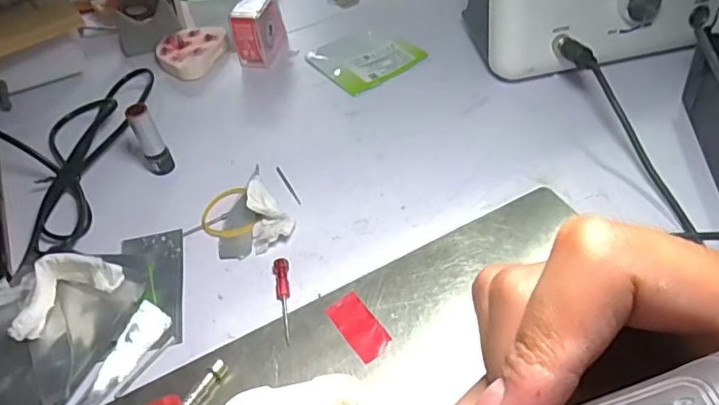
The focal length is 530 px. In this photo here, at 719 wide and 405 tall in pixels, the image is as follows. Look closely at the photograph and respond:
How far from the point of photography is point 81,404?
297mm

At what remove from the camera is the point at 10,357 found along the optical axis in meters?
0.316

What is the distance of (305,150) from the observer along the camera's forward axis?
425 mm

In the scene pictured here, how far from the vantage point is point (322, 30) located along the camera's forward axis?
0.544m

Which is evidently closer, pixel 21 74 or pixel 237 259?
pixel 237 259

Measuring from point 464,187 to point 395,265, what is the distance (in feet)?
0.281

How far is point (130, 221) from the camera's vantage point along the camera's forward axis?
1.276ft

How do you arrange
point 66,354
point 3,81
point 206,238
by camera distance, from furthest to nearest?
point 3,81
point 206,238
point 66,354

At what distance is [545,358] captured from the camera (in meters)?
0.117

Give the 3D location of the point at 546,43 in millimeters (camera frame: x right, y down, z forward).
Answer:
(149, -127, 425)

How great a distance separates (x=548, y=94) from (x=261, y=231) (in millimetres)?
267

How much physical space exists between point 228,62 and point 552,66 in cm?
29.4

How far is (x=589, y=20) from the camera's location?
0.423 metres

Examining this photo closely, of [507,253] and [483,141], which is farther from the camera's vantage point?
[483,141]

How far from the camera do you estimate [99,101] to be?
0.472 metres

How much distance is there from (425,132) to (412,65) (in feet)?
0.296

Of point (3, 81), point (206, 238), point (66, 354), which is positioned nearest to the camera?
point (66, 354)

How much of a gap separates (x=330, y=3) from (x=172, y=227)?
320 millimetres

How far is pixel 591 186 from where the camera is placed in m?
0.378

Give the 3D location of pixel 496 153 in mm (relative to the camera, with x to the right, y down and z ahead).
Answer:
(105, -37, 409)

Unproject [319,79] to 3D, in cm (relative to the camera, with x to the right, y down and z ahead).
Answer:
(-3.6, -11.2, 48.4)

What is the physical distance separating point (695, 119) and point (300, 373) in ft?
1.124
